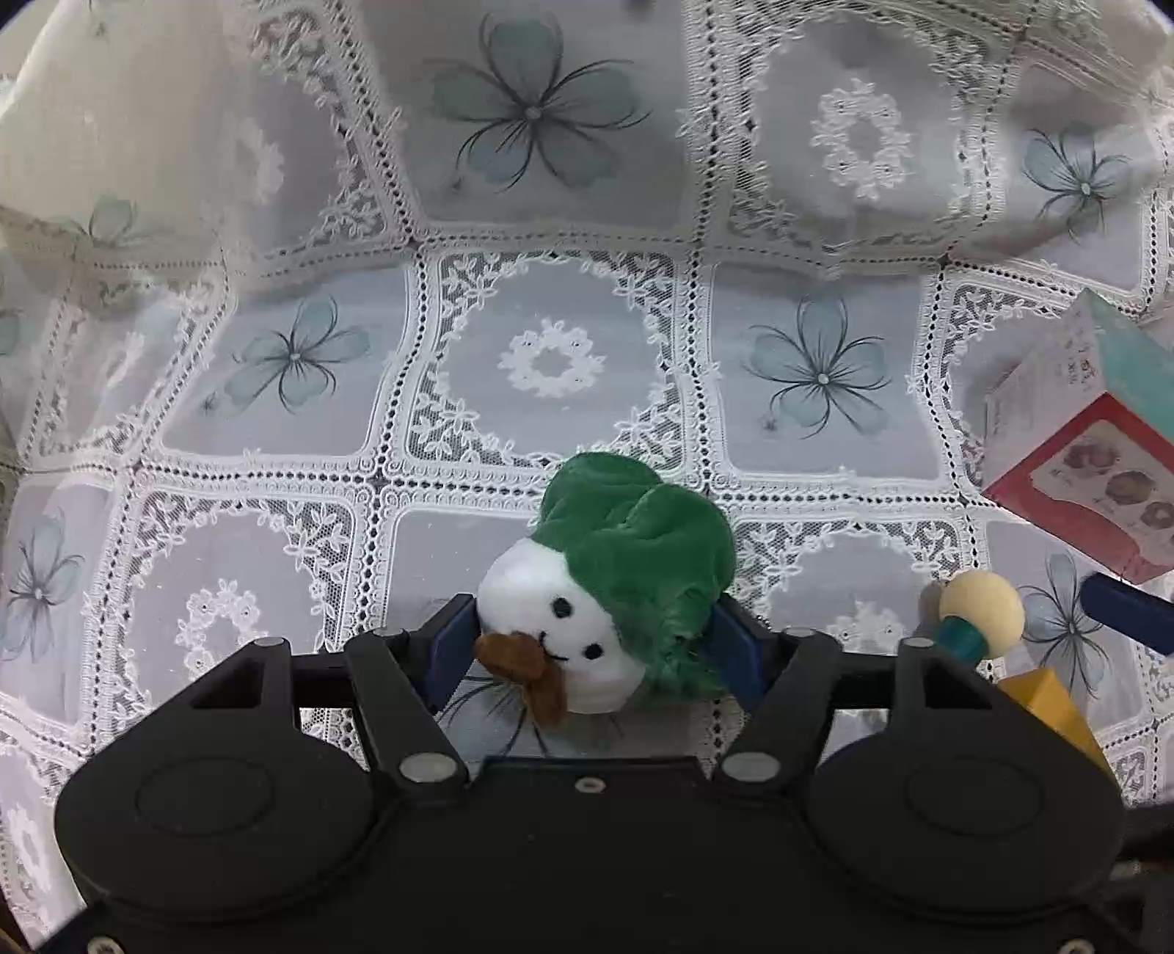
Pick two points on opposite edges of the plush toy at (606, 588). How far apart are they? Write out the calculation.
Actual span ≈ 6.4 cm
Edge pixels: (477, 592), (729, 586)
Span in pixels = √((729 - 477)² + (592 - 586)²) = 252 px
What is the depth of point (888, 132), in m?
0.152
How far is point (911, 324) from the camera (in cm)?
22.7
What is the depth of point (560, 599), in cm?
12.4
